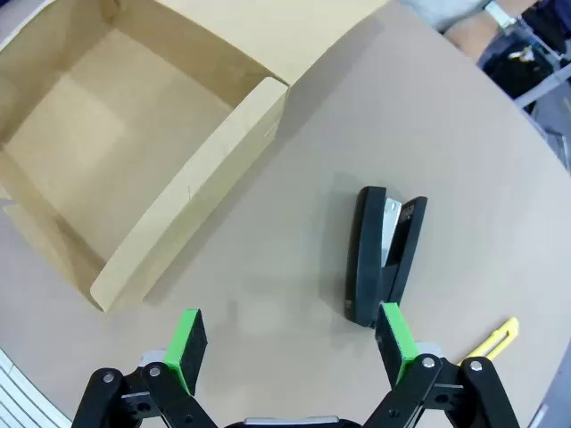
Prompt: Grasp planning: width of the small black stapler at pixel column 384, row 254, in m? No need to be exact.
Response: Approximately 0.05 metres.

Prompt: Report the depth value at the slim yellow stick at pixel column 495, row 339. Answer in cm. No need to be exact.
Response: Approximately 28 centimetres.

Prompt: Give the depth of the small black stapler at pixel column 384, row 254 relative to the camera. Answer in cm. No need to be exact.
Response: Approximately 26 centimetres.

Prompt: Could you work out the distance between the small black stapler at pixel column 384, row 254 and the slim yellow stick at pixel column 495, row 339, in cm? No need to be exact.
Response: Approximately 18 centimetres.

